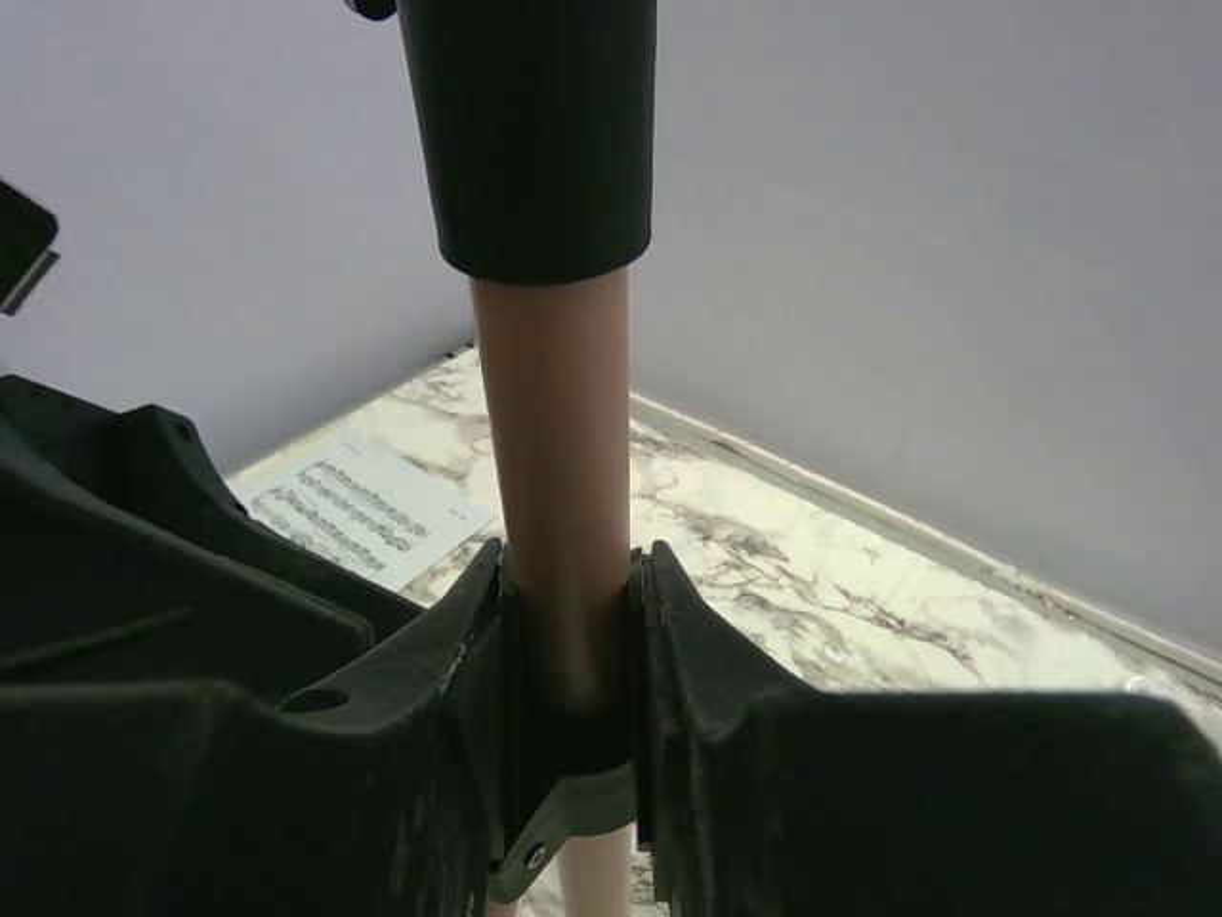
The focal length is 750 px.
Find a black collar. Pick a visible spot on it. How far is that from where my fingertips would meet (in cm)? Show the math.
Where the fingertips would meet: at (587, 562), depth ≈ 14.9 cm
Black collar: at (535, 134), depth ≈ 6.9 cm
Forward = object depth − fingertip depth = 6.9 − 14.9 = -8.0 cm
Right of the fingertips ≈ -0.2 cm
Down from the fingertips ≈ -5.0 cm
Total distance = √(forward² + right² + down²) = √((-8.0)² + (-0.2)² + (-5.0)²) = 9.4 cm
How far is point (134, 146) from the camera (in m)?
0.556
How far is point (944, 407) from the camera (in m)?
0.555
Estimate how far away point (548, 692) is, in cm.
11.9
